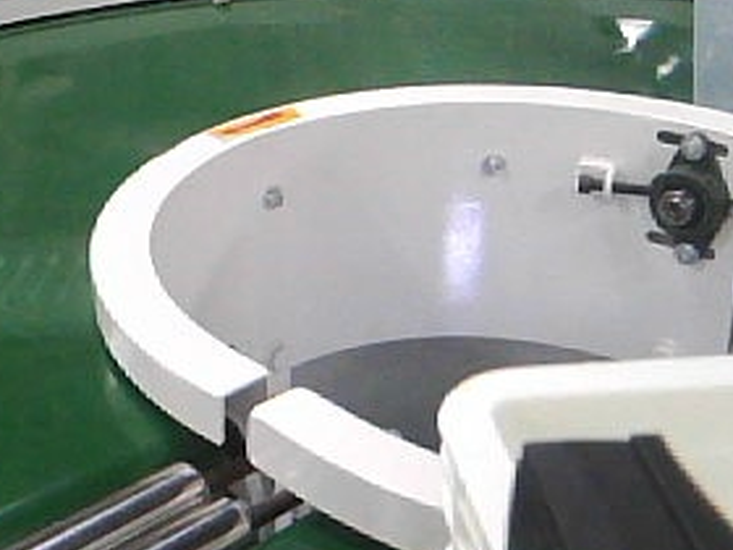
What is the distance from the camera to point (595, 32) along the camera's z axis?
4.666 ft

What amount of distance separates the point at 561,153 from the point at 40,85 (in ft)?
1.689

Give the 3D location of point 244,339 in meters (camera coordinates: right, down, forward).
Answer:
(-0.101, 0.054, 1.073)

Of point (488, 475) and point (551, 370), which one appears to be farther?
point (551, 370)

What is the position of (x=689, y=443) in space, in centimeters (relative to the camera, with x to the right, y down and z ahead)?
(8.6, 4.5, 36.7)

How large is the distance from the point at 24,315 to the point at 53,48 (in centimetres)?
60.2

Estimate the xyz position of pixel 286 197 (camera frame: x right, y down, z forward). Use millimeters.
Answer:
(-66, -64, 1074)

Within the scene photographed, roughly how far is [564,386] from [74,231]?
658mm

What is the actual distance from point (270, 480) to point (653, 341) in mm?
551

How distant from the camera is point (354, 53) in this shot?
4.436 feet

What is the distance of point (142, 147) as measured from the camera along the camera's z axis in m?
1.107

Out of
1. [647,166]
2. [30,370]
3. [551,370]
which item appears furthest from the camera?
[647,166]

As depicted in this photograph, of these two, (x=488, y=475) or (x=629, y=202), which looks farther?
(x=629, y=202)

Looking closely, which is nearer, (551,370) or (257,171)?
(551,370)

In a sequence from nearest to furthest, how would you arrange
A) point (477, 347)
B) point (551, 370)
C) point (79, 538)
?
point (551, 370), point (79, 538), point (477, 347)

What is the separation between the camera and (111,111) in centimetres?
118.8

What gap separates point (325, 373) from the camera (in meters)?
1.148

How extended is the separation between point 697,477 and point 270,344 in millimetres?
757

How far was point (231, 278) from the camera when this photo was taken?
1049 millimetres

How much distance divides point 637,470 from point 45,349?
0.720 m

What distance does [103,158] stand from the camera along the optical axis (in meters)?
1.087

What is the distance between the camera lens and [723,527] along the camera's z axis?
0.112 m

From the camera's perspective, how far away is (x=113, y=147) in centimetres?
110.6
